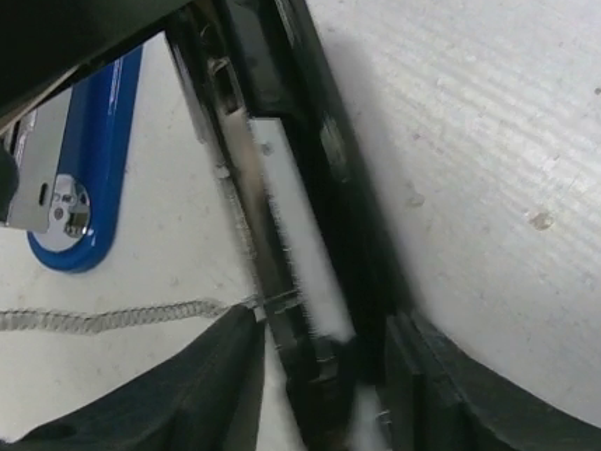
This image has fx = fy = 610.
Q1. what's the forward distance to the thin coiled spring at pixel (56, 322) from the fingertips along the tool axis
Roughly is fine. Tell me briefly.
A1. The thin coiled spring at pixel (56, 322): 43 mm.

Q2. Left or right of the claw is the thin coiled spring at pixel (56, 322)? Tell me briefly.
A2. Looks like left.

